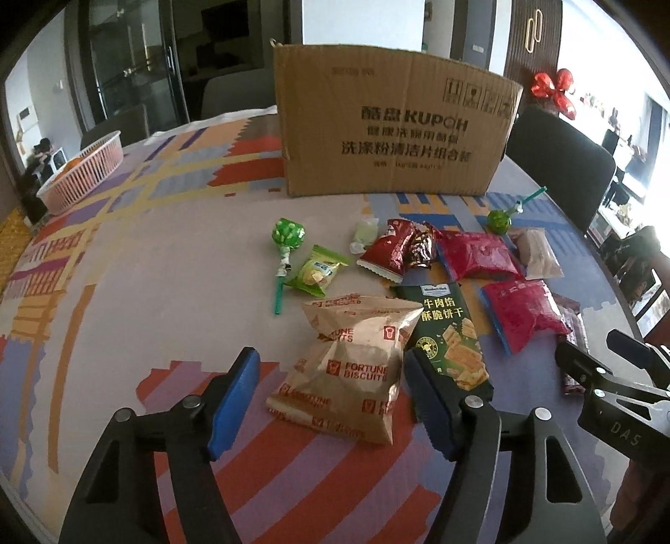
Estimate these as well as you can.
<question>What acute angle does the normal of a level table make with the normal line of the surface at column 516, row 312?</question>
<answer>approximately 44°</answer>
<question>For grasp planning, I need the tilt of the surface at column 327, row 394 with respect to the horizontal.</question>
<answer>approximately 45°</answer>
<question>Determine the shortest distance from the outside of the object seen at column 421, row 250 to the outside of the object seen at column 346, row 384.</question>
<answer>approximately 5 cm</answer>
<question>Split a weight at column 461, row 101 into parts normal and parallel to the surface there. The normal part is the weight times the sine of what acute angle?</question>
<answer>approximately 2°</answer>
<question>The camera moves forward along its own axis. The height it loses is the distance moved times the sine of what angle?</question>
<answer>approximately 50°</answer>
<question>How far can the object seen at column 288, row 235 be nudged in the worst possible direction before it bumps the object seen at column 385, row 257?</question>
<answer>approximately 4 cm</answer>
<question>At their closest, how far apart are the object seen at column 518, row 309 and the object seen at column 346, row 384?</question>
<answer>approximately 6 cm</answer>
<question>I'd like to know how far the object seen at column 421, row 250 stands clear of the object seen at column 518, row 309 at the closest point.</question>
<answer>approximately 4 cm</answer>
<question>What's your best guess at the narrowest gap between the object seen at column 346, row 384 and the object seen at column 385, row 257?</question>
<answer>approximately 4 cm</answer>
